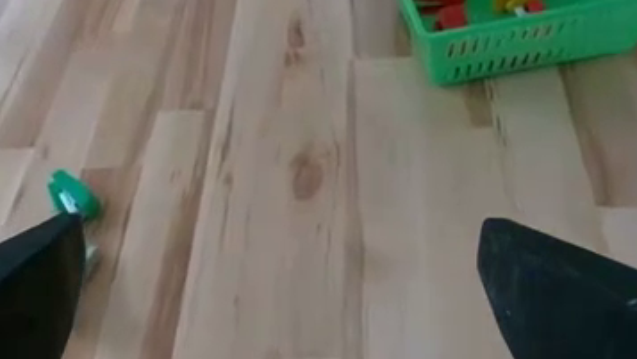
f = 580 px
Under 70 centimetres from the camera, the spot at pixel x=359, y=154? (yes/no)

Yes

farther from camera: the spot at pixel x=239, y=240 or the spot at pixel x=159, y=134?

The spot at pixel x=159, y=134

I'd like the distance from the camera to the spot at pixel x=404, y=27.

About 43.0 centimetres

Judging from the image, how far is the spot at pixel x=239, y=240 from the spot at pixel x=248, y=247?

About 0.7 centimetres

In this photo, does the spot at pixel x=525, y=104 lie less than 20 centimetres from the point the shot was taken from? (yes/no)

No

